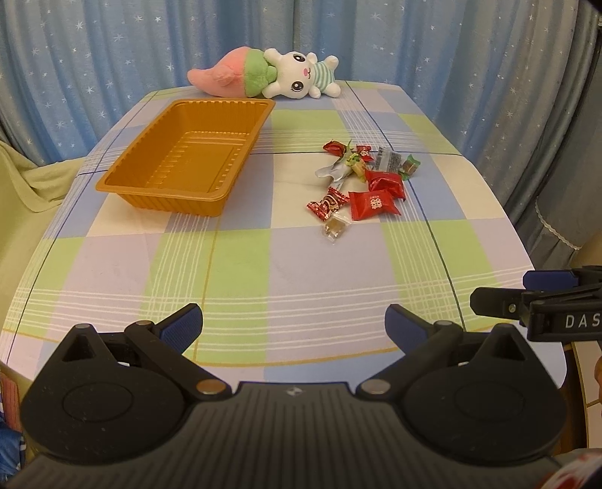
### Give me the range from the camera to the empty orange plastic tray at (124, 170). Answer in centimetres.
36.9

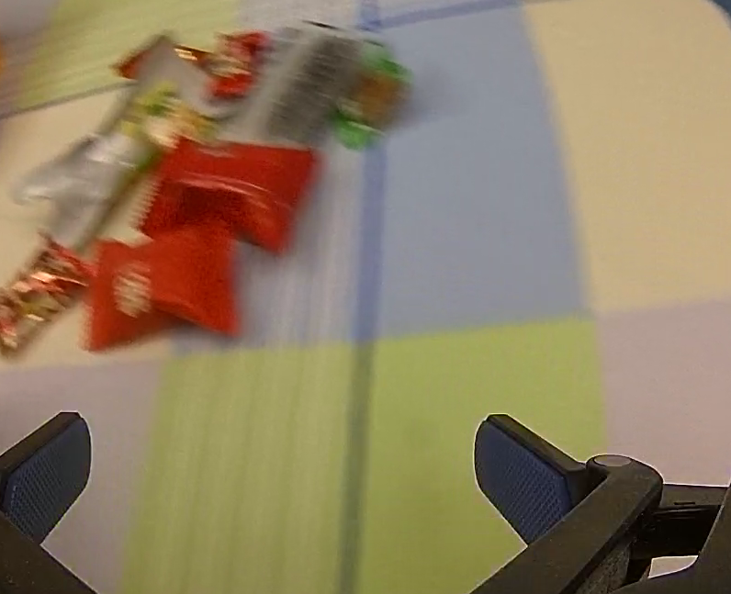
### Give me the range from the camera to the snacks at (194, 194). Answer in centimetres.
24.6

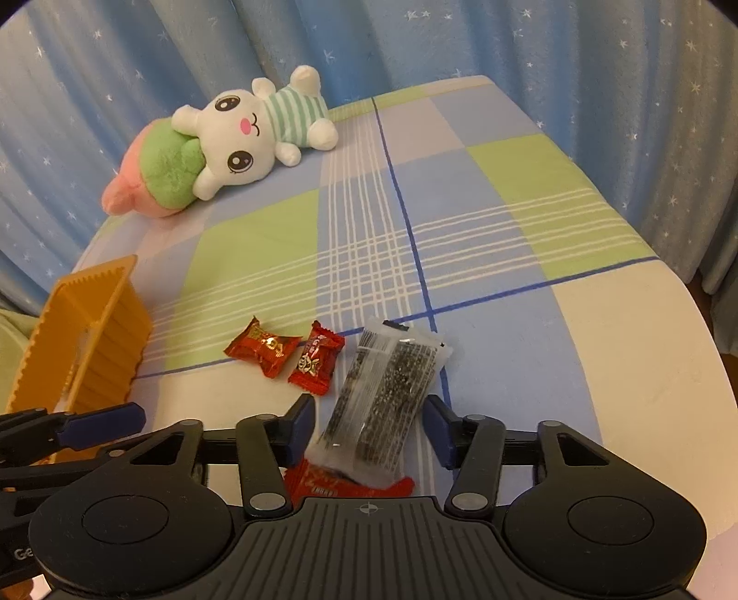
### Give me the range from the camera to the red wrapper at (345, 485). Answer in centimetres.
13.9

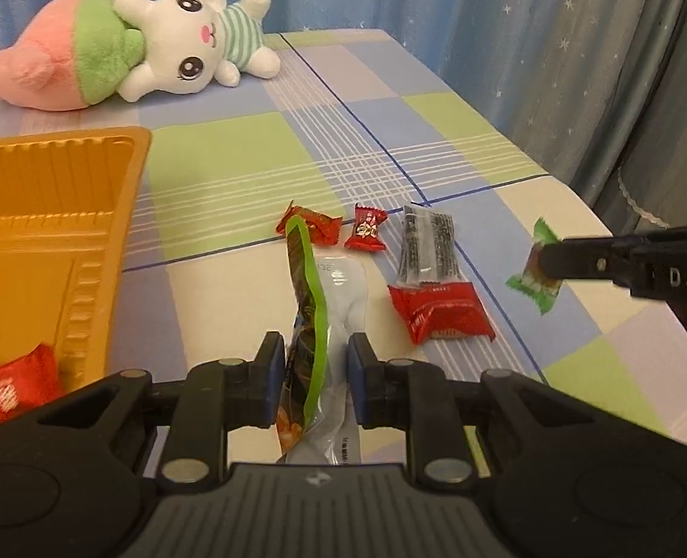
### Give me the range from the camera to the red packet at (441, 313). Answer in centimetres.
27.5

